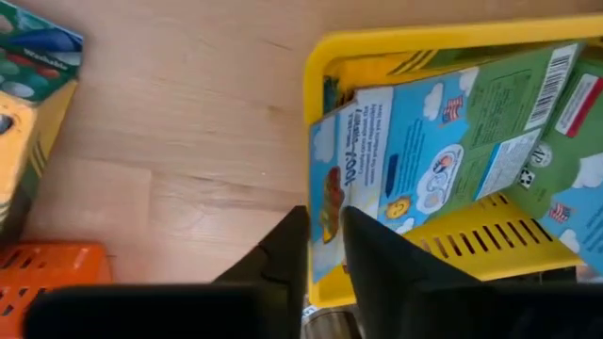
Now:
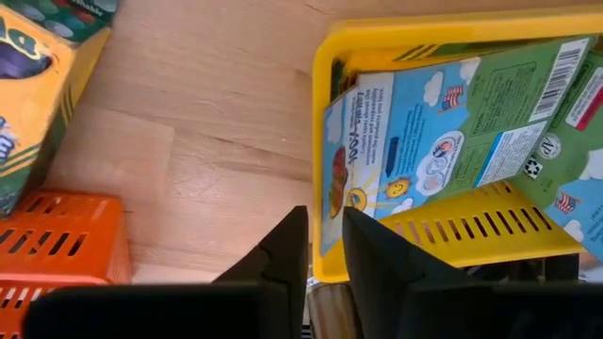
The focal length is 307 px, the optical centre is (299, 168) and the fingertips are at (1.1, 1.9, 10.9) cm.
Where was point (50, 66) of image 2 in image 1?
[12, 126]
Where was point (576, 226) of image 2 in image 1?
[571, 236]
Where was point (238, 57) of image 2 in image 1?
[208, 98]
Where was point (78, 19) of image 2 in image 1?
[41, 76]
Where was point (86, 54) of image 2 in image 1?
[49, 110]
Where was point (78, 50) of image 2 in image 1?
[40, 108]
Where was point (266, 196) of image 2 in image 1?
[252, 230]
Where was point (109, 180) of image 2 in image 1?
[90, 226]
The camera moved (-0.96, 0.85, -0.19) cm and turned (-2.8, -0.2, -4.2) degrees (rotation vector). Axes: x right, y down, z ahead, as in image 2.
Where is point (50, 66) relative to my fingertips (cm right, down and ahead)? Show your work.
Match in image 1: (12, 126)
Lens distortion: small
Without the rotation = (12, 126) rotated by (2.8, 0.2, 4.2) degrees = (16, 90)
Parallax in x = 16 − 50 = -34 px
Pixels from centre = 16 − 299 = -283 px
Depth = (focal length × move right − pixels from centre × move ahead) / parallax = (307 × (-0.96) − (-283) × (-0.19)) / (-34) = (-294.72 − 53.77) / (-34) = -348.49 / (-34) = 10.2 cm
Right of the camera ≈ -8.4 cm
Down from the camera ≈ -3.5 cm
From the fingertips = (right, down, depth) − fingertips = (-8.4, -3.5, 10.2) − (1.1, 1.9, 10.9) = (-9.5, -5.4, -0.7) cm
Between the fingers? no
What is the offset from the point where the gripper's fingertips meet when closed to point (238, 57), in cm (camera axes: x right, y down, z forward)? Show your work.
Match in image 1: (208, 98)
Lens distortion: small
Without the rotation = (208, 98) rotated by (2.8, 0.2, 4.2) degrees = (214, 76)
Parallax in x = 214 − 238 = -24 px
Pixels from centre = 214 − 299 = -85 px
Depth = (focal length × move right − pixels from centre × move ahead) / parallax = (307 × (-0.96) − (-85) × (-0.19)) / (-24) = (-294.72 − 16.15) / (-24) = -310.87 / (-24) = 13.0 cm
Right of the camera = (x − centre x) × depth / focal length = (238 − 299) × 13.0 / 307 = -2.6 cm
Down from the camera = (y − centre y) × depth / focal length = (57 − 168) × 13.0 / 307 = -4.7 cm
From the fingertips = (right, down, depth) − fingertips = (-2.6, -4.7, 13.0) − (1.1, 1.9, 10.9) = (-3.7, -6.6, 2.1) cm
Between the fingers? no
